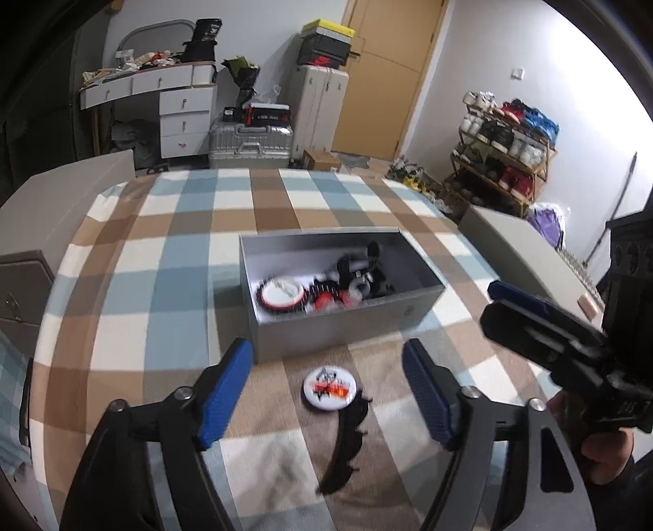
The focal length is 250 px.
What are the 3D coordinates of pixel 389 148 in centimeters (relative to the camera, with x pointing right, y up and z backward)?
(62.0, 129.6, -220.6)

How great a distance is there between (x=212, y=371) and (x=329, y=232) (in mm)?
194

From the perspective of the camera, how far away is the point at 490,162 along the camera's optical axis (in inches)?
47.76

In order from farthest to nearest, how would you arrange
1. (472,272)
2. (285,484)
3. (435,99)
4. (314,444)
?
(435,99)
(472,272)
(314,444)
(285,484)

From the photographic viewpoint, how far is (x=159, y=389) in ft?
0.518

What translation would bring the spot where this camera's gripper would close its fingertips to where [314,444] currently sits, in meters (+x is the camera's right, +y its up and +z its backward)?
(-0.010, -0.091, -0.032)

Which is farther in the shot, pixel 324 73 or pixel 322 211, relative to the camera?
pixel 324 73

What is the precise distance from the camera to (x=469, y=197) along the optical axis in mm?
1375

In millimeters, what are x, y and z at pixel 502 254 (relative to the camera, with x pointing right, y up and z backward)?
(357, 50, -420)

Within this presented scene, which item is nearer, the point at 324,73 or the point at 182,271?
the point at 182,271

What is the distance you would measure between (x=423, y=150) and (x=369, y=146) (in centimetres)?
51.9

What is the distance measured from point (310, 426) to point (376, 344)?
10.6 cm

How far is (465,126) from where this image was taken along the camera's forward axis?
121.4 centimetres

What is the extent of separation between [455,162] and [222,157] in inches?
62.71

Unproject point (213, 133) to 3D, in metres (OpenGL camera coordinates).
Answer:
(-0.607, 0.780, -1.082)

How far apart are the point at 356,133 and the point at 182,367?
2.346 meters

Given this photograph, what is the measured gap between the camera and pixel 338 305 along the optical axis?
248 millimetres

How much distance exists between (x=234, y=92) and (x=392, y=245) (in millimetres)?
1877

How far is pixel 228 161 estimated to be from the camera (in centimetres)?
121.0

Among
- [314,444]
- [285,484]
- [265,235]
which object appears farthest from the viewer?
[265,235]

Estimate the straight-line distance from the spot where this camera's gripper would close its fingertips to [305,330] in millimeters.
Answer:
55

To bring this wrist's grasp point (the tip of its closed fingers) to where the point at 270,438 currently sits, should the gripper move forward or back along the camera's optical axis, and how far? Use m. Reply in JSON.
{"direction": "forward", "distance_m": 0.028}

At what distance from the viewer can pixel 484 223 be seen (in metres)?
0.461

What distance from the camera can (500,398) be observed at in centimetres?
21.5

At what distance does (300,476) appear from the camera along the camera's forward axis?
0.141m

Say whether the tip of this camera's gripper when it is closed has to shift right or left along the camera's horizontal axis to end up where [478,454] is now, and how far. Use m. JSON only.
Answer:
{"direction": "right", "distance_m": 0.039}

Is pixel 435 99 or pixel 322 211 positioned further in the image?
pixel 435 99
